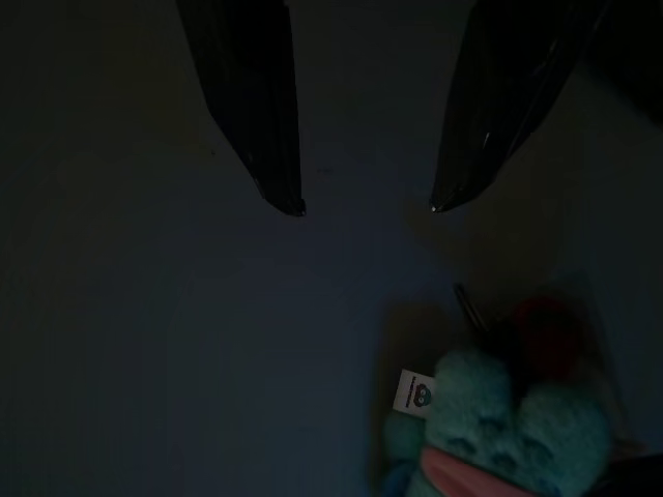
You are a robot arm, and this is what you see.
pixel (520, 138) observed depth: 0.08 m.
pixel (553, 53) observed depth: 0.07 m.
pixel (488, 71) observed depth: 0.07 m.
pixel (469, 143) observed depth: 0.08 m.
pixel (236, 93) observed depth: 0.07 m.
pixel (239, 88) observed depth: 0.07 m.
